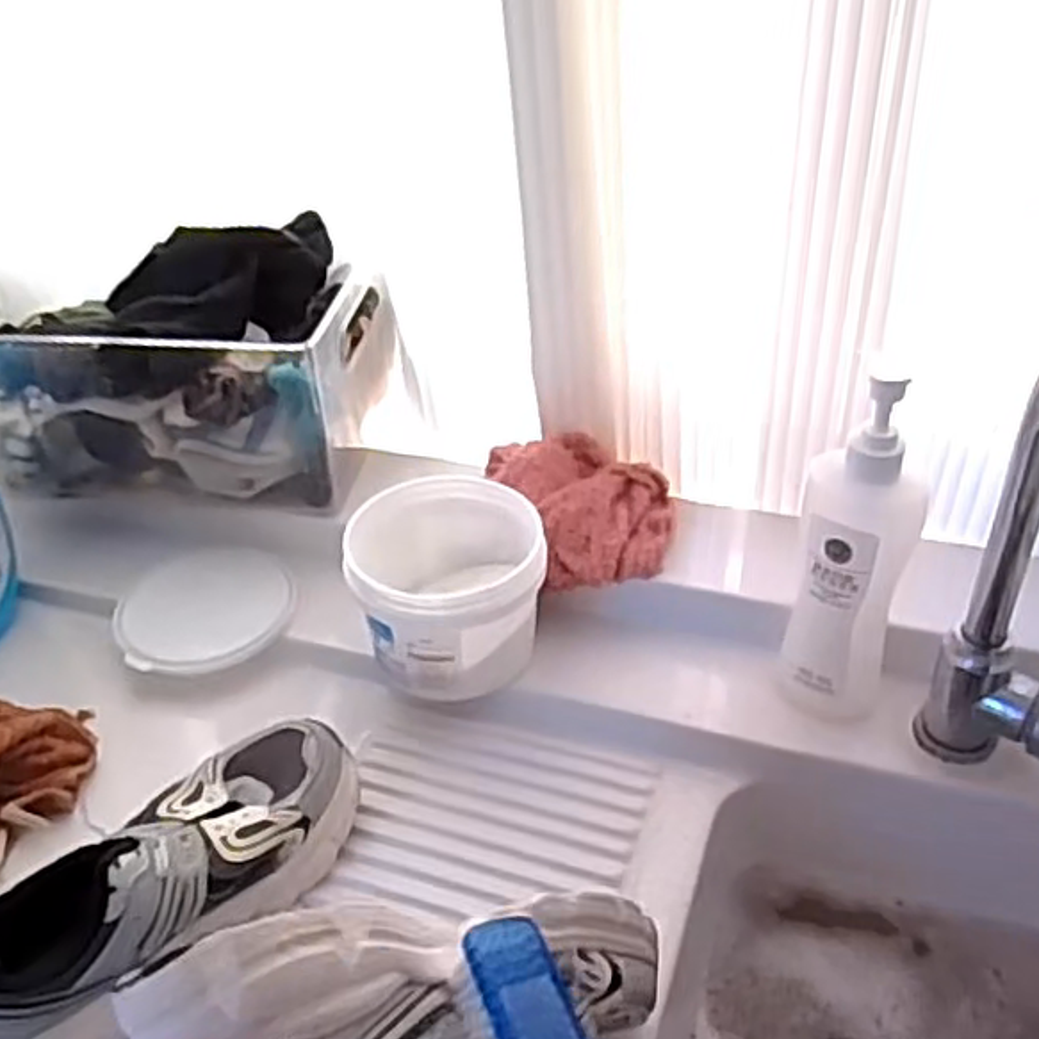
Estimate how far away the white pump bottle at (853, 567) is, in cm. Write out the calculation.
Endpoints: (884, 372), (833, 719)
Real size ≈ 20.1 cm
Size in pixels = √((884 - 833)² + (719 - 372)²) = 351 px
Focal length ≈ 1070 px
Distance from the camera = focal length × real size / size in pixels = 1070 × 20.1 / 351 = 61.3 cm
